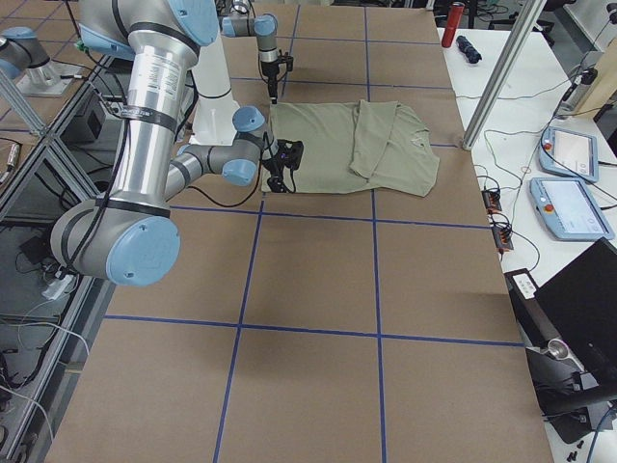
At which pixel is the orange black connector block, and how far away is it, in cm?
(491, 197), 137.7 cm
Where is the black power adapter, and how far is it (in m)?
(522, 285), 1.138 m
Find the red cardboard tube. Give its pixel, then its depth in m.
(455, 15), 1.956 m
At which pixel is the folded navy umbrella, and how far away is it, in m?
(468, 48), 2.031 m
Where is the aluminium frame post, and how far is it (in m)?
(529, 15), 1.021 m
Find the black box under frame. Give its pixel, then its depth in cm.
(82, 128), 238.6 cm
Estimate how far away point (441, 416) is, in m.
0.891
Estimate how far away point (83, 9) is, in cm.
63.2
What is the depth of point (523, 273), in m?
1.173
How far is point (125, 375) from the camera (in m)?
0.946
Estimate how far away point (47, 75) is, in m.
1.696
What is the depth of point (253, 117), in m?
0.882
